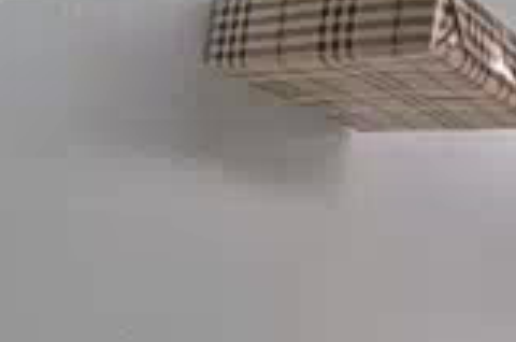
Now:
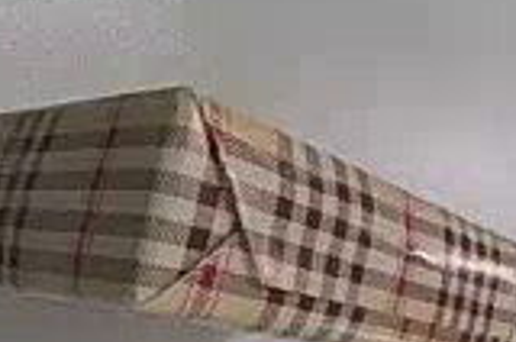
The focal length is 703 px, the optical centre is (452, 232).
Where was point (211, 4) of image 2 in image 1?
out of view
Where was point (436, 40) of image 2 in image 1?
out of view
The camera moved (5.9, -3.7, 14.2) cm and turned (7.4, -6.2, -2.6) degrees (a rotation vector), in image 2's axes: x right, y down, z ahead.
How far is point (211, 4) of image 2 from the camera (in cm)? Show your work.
In image 1: out of view, so can't triangulate
Estimated depth ≈ 20.7 cm
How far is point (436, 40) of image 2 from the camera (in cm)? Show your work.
In image 1: out of view, so can't triangulate
Estimated depth ≈ 30.6 cm
